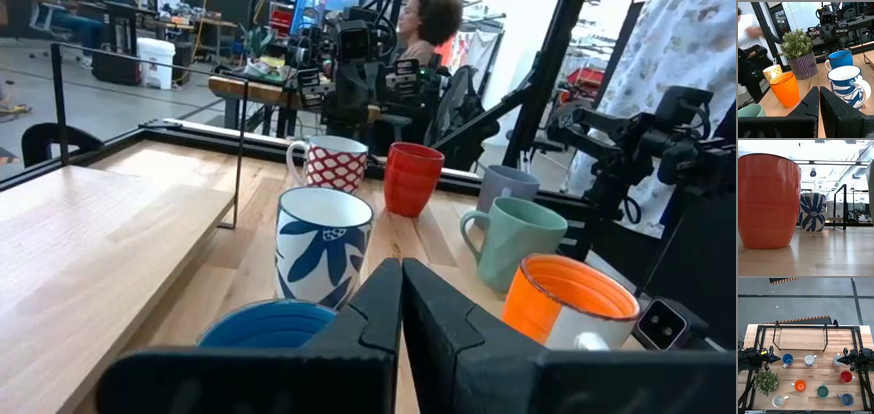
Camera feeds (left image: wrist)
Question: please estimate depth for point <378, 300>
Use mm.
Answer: Approx. 76 millimetres.

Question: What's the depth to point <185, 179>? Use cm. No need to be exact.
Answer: Approx. 57 centimetres.

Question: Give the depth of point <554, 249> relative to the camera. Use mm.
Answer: Approx. 432 millimetres.

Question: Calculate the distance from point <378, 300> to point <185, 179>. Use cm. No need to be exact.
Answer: Approx. 58 centimetres.

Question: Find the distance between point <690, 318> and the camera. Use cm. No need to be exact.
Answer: Approx. 37 centimetres.

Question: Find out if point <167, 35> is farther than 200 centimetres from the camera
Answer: Yep.

